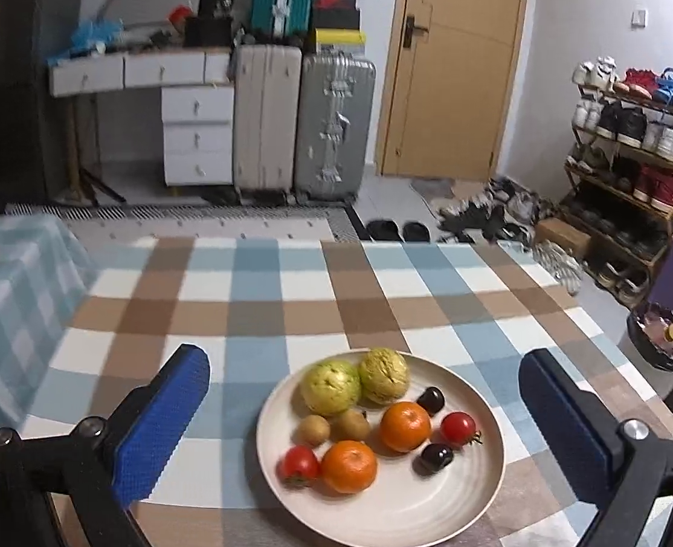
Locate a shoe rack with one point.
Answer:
(632, 152)

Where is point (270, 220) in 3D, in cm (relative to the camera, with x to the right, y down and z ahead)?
(-30.3, -23.8, 168.4)

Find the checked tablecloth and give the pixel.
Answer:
[276,309]

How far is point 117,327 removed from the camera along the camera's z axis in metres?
0.368

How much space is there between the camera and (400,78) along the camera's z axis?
6.785 ft

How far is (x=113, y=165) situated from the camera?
1951 millimetres

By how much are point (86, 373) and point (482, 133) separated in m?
2.673

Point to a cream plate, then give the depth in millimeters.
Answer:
[403,514], 234 millimeters

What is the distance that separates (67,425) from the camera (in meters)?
0.250

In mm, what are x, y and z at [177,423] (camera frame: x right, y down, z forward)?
(-44, 42, 91)

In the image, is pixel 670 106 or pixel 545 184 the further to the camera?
pixel 545 184

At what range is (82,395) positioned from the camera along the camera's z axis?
0.928ft

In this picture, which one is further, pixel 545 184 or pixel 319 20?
pixel 545 184

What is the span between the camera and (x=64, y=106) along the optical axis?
1.433 metres

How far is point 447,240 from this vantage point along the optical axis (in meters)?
1.594

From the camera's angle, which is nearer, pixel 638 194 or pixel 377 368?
pixel 377 368

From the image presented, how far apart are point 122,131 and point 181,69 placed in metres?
0.741

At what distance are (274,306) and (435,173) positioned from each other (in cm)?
231.1

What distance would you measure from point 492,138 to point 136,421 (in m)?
2.808

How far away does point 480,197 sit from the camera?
1987 millimetres
